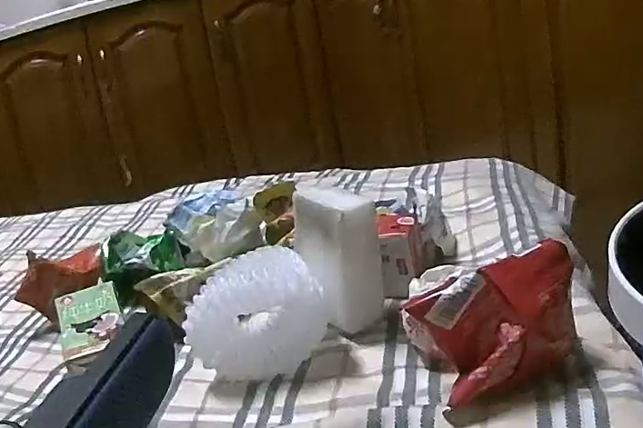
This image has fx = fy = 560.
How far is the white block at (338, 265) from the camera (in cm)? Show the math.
Physical span ≈ 8.8 cm
Edges: (329, 186), (347, 334)
Apparent span = √((347 - 329)² + (334 - 186)²) = 149 px
Distance = focal length · physical span / apparent span = 560 · 8.8 / 149 = 33.1 cm
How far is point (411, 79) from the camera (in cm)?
133.3
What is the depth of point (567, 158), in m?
0.97
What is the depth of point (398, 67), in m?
1.37
